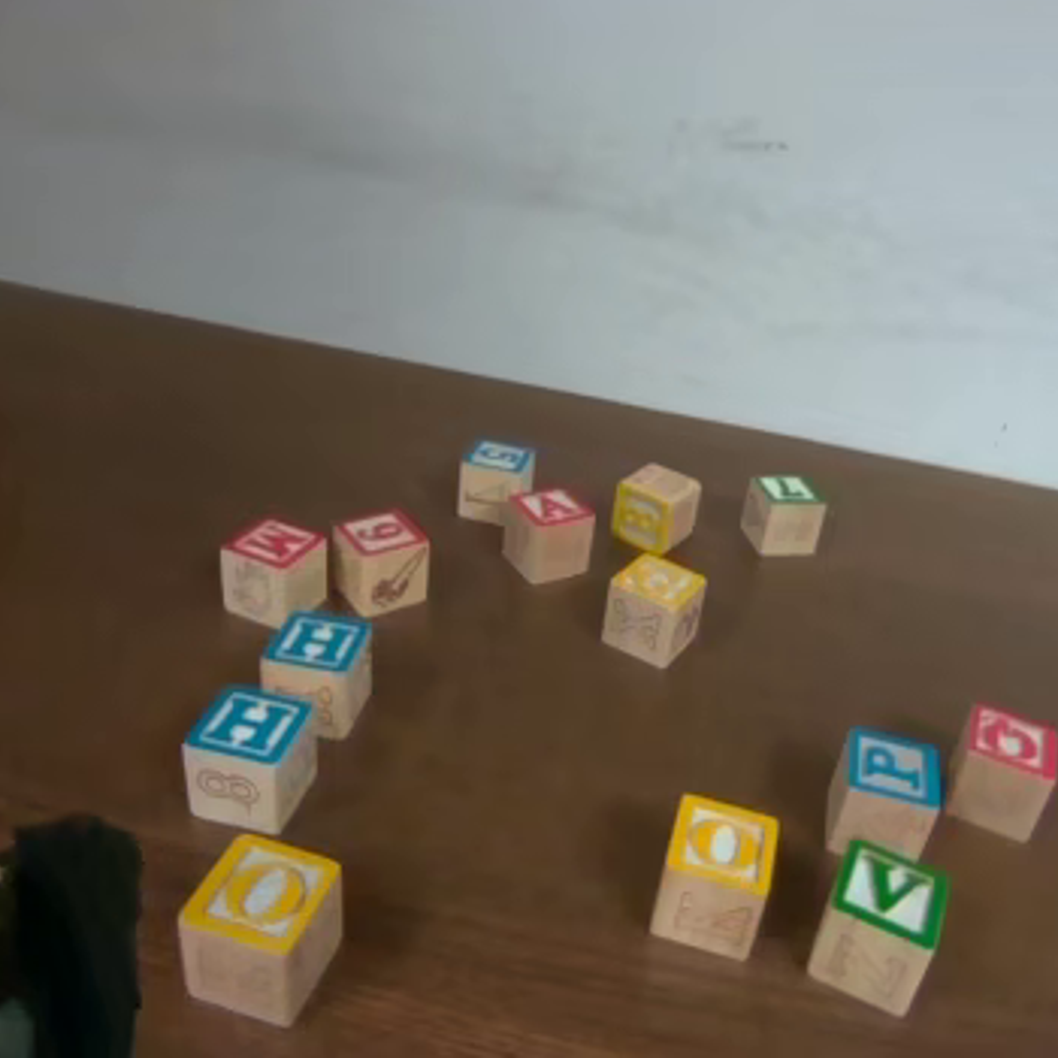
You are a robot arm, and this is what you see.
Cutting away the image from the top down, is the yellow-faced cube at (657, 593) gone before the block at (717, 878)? Yes
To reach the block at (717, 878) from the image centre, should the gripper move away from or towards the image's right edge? Towards
